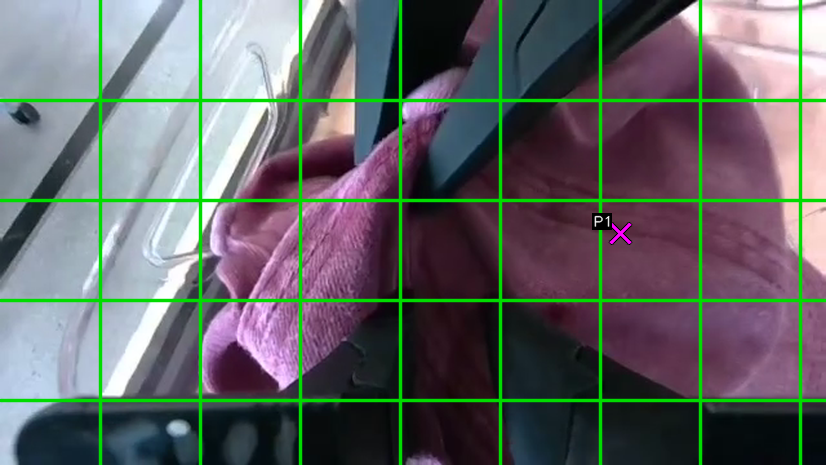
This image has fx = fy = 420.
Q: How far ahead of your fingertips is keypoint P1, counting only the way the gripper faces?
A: 0.6 cm
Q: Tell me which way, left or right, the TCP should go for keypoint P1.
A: right
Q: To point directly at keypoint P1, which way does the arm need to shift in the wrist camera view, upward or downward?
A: up
